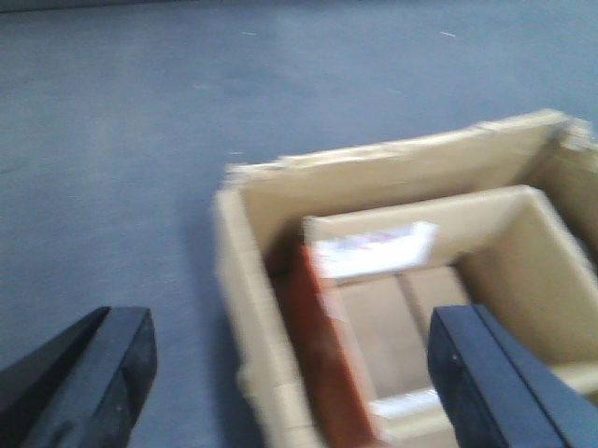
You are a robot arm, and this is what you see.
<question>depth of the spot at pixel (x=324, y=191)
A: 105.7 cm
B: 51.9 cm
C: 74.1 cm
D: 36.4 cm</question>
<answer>D: 36.4 cm</answer>
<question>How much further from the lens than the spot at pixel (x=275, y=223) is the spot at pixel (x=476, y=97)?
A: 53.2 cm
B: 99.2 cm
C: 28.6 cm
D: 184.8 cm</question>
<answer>C: 28.6 cm</answer>
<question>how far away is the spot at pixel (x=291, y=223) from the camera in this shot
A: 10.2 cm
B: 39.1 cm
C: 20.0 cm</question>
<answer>B: 39.1 cm</answer>
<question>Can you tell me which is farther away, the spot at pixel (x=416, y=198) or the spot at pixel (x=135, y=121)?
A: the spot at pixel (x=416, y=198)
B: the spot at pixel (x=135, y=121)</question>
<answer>B: the spot at pixel (x=135, y=121)</answer>
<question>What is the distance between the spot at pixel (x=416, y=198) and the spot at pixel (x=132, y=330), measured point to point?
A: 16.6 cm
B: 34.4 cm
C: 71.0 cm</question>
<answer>B: 34.4 cm</answer>
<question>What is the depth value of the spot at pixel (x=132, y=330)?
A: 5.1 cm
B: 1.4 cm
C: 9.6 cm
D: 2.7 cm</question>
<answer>C: 9.6 cm</answer>
